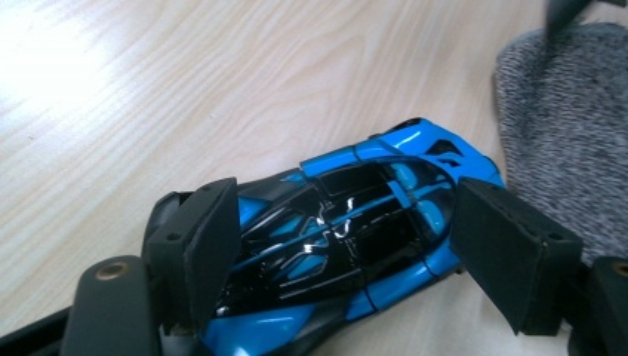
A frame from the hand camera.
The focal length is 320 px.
**Question:** How far away does point (94,80) sit from the point where this was shot?
**Answer:** Estimated at 0.177 meters.

**Question:** Is it more than 0.2 meters from the camera to the glossy blue-and-black plastic toy car at (356,223)?
**Answer:** nope

**Question:** In this picture, how far from the camera is point (369,82)?
**Answer:** Estimated at 0.196 meters.

**Question:** So how far away from us is point (513,298) in this picture?
**Answer:** I'd say 0.073 meters.

**Question:** Checking: how far is point (378,33) from the glossy blue-and-black plastic toy car at (356,223)?
**Answer:** They're about 0.158 meters apart.

**Question:** 0.05 meters: is point (233,236) farther than that from the camera?
**Answer:** yep

**Question:** How far is point (369,82) from point (233,236)?
**Answer:** My estimate is 0.139 meters.

**Question:** Determine whether point (495,291) or point (378,33) is closer to the camera.
**Answer:** Point (495,291).

